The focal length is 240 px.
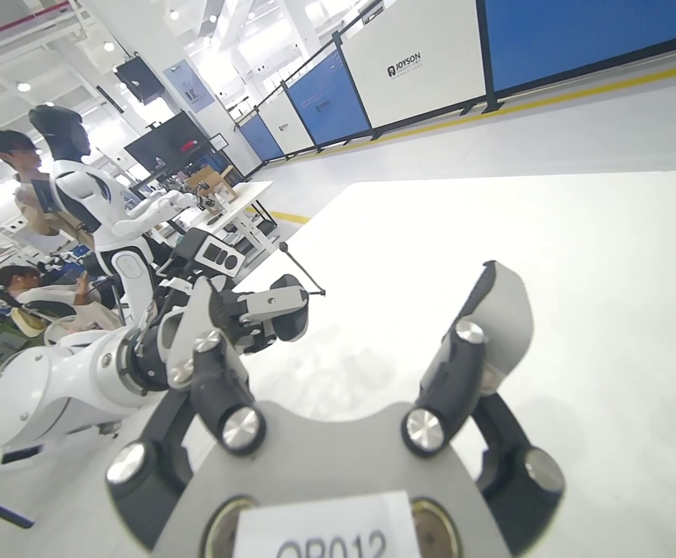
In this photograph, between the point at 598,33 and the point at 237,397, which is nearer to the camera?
the point at 237,397

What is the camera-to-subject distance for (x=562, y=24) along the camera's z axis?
1552 millimetres

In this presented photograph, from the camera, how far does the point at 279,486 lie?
50mm

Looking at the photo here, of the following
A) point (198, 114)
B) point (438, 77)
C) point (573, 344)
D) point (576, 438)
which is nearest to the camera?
point (576, 438)

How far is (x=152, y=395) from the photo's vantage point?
208mm

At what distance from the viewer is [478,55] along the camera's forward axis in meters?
1.943

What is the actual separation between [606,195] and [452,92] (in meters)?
2.543

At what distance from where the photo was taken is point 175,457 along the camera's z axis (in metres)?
0.065

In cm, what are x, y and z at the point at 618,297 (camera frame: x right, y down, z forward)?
(26.1, 3.6, 23.2)

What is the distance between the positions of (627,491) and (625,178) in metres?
0.358

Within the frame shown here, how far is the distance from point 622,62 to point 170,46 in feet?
17.012

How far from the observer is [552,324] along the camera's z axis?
0.244m

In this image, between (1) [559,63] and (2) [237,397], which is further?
(1) [559,63]

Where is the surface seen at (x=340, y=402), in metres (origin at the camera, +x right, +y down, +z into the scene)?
(-0.018, 0.177, 0.294)

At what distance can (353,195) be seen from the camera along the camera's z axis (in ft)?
2.221

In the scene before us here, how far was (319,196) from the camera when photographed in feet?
8.659

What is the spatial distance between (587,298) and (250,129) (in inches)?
212.19

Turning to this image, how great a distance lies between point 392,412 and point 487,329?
0.134 ft

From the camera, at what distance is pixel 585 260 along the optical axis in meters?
0.270

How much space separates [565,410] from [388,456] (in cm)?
23.6

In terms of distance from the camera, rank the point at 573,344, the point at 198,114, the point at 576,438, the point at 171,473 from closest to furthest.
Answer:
the point at 171,473, the point at 576,438, the point at 573,344, the point at 198,114

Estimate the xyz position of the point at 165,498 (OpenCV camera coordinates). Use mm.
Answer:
(-43, 54, 53)

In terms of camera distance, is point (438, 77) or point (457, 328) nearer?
point (457, 328)
